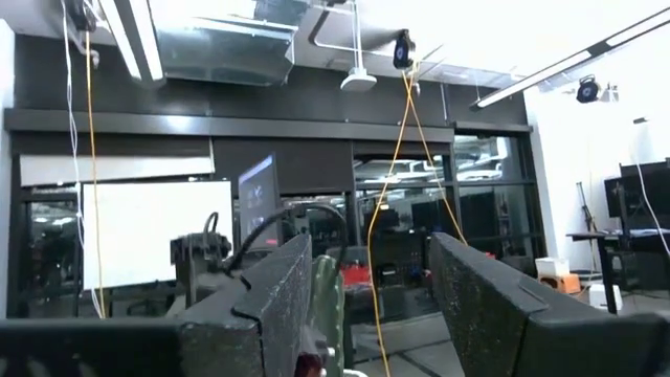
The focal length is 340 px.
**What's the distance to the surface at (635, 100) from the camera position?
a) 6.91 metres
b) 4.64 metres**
b

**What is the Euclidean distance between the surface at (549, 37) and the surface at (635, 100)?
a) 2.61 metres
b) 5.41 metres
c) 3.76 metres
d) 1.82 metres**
d

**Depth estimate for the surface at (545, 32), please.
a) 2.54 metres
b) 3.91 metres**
b

